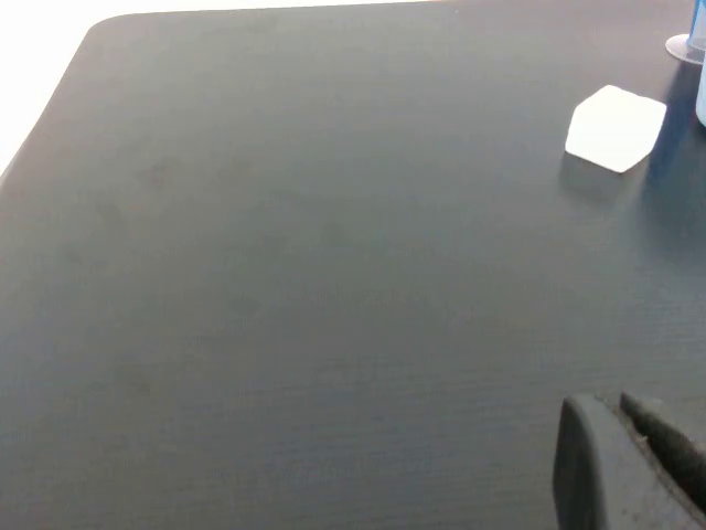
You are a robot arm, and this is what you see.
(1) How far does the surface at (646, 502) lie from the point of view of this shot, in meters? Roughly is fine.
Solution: That's 0.08m.
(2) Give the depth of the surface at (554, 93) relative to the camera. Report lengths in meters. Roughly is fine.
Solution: I'd estimate 0.43m.
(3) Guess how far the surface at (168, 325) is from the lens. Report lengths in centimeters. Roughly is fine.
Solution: 27cm or so.
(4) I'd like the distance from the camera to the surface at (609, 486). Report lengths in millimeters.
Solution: It's 83mm away.
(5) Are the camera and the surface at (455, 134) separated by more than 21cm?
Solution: yes
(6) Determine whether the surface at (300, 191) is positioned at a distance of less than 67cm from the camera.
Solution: yes
